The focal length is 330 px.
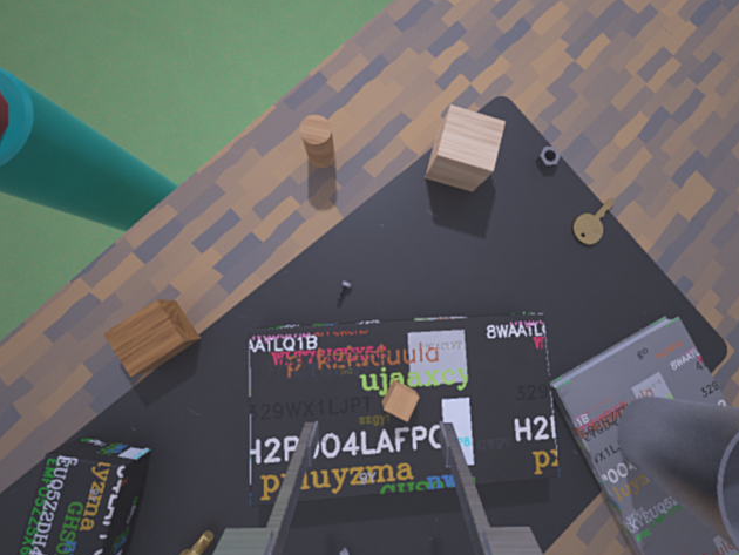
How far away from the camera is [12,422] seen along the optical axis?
257 mm

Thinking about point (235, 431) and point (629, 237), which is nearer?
point (235, 431)

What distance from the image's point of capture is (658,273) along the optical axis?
11.18 inches

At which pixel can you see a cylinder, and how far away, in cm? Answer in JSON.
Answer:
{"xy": [318, 140], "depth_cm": 24.0}

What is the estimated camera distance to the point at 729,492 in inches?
8.72

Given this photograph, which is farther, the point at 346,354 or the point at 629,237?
the point at 629,237

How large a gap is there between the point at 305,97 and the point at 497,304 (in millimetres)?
242

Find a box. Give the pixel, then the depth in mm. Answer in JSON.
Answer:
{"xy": [374, 444], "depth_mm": 238}

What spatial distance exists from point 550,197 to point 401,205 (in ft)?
0.437

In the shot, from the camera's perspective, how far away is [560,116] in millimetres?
293

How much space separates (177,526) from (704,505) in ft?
1.117

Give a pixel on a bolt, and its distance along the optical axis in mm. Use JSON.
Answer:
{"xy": [345, 286], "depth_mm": 268}

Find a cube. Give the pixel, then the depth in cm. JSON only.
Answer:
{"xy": [400, 400], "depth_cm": 22.3}

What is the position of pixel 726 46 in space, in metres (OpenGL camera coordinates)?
(0.350, 0.227, -0.306)

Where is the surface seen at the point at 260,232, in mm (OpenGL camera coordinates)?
(-89, 36, -275)

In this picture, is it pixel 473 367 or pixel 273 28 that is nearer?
pixel 473 367

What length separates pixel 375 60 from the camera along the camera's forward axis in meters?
0.291

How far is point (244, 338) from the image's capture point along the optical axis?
267 mm

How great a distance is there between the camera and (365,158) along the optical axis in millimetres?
283

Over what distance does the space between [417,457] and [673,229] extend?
300mm

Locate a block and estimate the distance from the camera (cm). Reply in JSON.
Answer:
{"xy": [151, 337], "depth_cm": 24.1}

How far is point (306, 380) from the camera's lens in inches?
9.43
